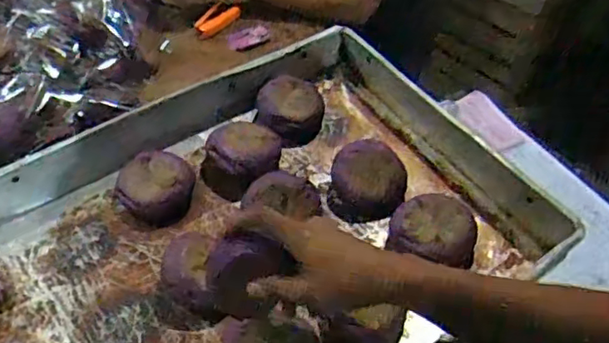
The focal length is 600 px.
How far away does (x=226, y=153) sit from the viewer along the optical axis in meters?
0.69

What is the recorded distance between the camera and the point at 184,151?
742 millimetres

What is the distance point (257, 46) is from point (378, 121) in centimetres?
36.8

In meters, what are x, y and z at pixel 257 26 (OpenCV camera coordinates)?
(-0.083, -0.257, 1.061)

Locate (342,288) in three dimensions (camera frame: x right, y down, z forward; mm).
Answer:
(29, 90, 469)

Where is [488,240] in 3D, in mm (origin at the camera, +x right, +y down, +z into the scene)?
(195, 73, 647)

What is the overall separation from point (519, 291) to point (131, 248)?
39.5 cm

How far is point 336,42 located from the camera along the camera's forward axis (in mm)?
794

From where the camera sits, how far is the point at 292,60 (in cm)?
78.5

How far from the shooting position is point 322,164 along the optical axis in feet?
2.37

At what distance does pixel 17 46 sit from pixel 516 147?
71.5 cm

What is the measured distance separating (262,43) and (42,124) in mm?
421

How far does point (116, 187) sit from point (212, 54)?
0.43 meters

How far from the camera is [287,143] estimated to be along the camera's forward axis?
0.73 metres

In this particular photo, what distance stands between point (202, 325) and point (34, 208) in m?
0.25

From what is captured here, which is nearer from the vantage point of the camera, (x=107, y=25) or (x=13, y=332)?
(x=13, y=332)

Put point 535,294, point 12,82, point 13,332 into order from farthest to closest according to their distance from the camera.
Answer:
point 12,82 → point 13,332 → point 535,294

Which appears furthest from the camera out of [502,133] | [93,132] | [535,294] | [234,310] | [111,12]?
[111,12]

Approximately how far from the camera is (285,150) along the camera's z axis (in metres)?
0.73

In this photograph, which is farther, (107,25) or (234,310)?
(107,25)

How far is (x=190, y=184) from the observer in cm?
66.2

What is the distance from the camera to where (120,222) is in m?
0.67

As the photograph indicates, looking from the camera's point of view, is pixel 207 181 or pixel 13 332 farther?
pixel 207 181
